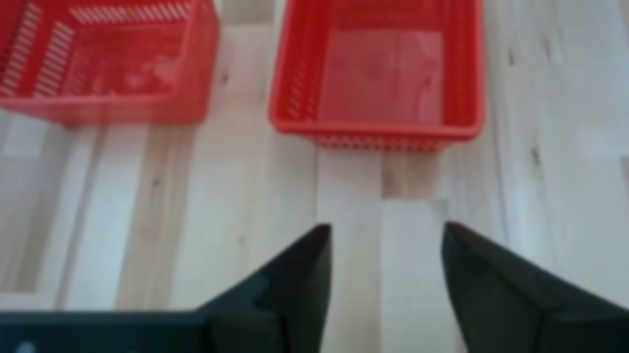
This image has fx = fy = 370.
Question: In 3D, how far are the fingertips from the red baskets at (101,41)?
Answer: 0.322 m.

